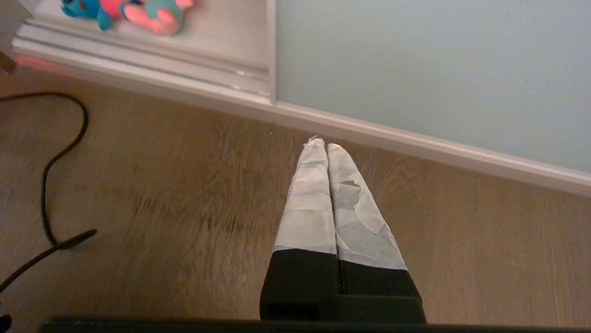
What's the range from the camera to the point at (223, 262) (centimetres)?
About 62cm.
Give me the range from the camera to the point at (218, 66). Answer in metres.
About 0.68m.
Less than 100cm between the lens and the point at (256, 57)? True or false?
True.
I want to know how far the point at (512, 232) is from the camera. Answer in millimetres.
About 694mm.
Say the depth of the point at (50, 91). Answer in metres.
About 0.71m.
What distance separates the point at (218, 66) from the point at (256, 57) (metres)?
About 0.09m.
